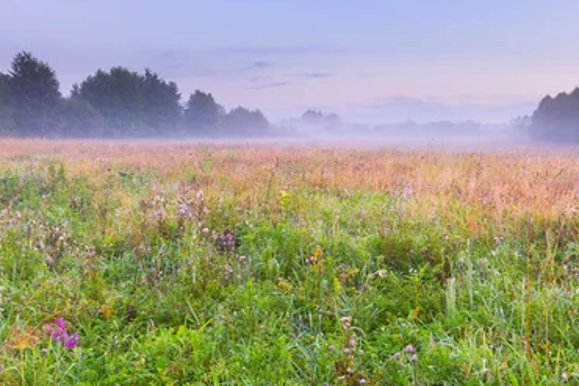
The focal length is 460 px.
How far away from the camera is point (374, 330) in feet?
10.3

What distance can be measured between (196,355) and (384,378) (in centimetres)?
104

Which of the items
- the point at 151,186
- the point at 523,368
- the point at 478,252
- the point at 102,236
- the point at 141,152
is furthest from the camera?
the point at 141,152

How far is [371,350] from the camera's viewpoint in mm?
2662

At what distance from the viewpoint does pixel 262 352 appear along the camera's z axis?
2432mm

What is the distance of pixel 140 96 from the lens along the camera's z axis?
70398 mm

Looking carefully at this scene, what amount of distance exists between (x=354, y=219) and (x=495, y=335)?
300 cm

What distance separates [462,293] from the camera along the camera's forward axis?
3.33 metres

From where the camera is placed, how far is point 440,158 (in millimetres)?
14502

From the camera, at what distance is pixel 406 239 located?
4.56m

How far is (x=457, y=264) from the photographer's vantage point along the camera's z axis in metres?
4.03

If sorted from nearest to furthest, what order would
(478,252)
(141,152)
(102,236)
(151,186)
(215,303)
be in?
(215,303) < (478,252) < (102,236) < (151,186) < (141,152)

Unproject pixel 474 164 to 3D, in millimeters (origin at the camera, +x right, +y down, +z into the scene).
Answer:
(4440, -672, 10671)

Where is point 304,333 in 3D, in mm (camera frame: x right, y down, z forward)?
(102, 920, 3007)

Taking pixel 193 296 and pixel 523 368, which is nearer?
pixel 523 368

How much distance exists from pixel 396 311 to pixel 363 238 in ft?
4.53

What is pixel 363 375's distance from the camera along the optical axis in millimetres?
2358

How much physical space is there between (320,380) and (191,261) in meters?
1.99

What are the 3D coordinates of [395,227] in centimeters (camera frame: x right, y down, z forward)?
(119, 38, 507)

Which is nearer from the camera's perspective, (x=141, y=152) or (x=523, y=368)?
(x=523, y=368)

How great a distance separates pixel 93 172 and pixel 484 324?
9.68 m

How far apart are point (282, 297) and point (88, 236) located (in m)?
2.78

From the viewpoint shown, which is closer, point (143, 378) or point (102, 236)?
point (143, 378)
